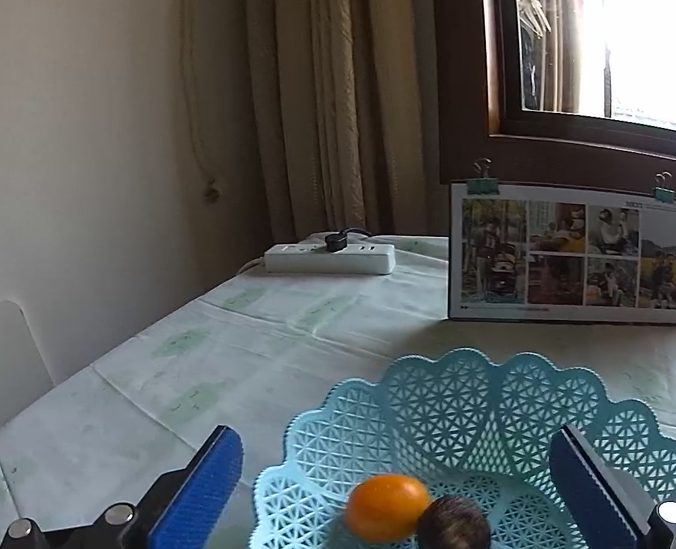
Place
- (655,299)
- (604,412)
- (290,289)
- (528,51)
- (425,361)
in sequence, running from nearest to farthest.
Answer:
(604,412), (425,361), (655,299), (290,289), (528,51)

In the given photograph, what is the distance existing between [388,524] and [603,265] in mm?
346

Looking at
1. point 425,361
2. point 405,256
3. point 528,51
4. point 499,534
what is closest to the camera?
point 499,534

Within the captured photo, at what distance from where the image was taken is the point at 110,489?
231 mm

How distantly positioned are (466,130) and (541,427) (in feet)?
2.429

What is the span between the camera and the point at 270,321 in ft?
1.469

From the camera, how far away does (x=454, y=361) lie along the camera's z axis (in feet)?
0.814

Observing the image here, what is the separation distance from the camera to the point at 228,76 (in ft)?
2.701

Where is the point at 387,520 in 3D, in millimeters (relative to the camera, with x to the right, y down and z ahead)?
(21, 118, 166)

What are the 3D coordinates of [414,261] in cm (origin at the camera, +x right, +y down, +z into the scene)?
(10.9, -1.9, 56.8)

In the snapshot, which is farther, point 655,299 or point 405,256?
point 405,256

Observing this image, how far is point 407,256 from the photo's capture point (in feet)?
1.930

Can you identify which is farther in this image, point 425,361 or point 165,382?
point 165,382

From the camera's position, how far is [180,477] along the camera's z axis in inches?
3.26

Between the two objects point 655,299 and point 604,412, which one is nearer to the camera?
point 604,412

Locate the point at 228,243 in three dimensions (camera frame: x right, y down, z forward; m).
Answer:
(-0.255, -0.076, 0.917)

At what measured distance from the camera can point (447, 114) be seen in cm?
82.4

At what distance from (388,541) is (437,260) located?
1.451 feet

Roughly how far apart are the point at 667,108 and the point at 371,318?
0.900 m

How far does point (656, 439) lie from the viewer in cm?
15.2

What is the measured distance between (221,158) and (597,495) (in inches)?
36.00

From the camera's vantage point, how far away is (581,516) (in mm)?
71

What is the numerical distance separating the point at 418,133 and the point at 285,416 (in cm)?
69.5
